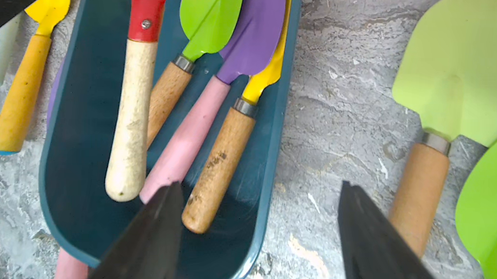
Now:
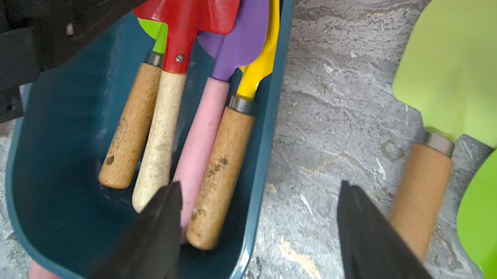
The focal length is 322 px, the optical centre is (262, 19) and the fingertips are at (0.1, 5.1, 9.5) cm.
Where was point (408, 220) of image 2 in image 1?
[408, 213]
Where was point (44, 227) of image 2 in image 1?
[75, 219]
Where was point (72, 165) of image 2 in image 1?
[96, 166]
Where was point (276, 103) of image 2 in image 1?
[284, 107]
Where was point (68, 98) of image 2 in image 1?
[92, 103]
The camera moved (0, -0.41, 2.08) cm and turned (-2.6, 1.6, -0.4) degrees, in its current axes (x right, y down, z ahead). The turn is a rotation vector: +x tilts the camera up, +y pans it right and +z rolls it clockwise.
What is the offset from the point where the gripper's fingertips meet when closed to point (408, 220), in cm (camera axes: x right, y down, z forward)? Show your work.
Match in image 1: (408, 213)
Lens distortion: small
Corrected for the turn = (408, 213) rotated by (2.6, -1.6, 0.4) degrees = (392, 192)
Parallax in y = 192 - 220 = -28 px
Pixels from centre = 192 - 19 = 173 px
Depth = (focal length * move down - pixels from centre * move ahead) / parallax = (322 * (-0.41) - 173 * 2.08) / (-28) = (-132.02 - 359.84) / (-28) = -491.86 / (-28) = 17.6 cm
Right of the camera ≈ 8.1 cm
Down from the camera ≈ 10.3 cm
From the fingertips = (right, down, depth) - fingertips = (8.1, 10.3, 17.6) - (0.1, 5.1, 9.5) = (8.0, 5.2, 8.1) cm
Between the fingers? no
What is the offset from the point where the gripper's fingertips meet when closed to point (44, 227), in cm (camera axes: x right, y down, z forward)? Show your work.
Match in image 1: (75, 219)
Lens distortion: small
Corrected for the turn = (75, 219) rotated by (2.6, -1.6, 0.4) degrees = (67, 201)
Parallax in y = 201 - 227 = -26 px
Pixels from centre = 201 - 19 = 182 px
Depth = (focal length * move down - pixels from centre * move ahead) / parallax = (322 * (-0.41) - 182 * 2.08) / (-26) = (-132.02 - 378.56) / (-26) = -510.58 / (-26) = 19.6 cm
Right of the camera ≈ -13.2 cm
Down from the camera ≈ 11.8 cm
From the fingertips = (right, down, depth) - fingertips = (-13.2, 11.8, 19.6) - (0.1, 5.1, 9.5) = (-13.3, 6.7, 10.1) cm
Between the fingers? no
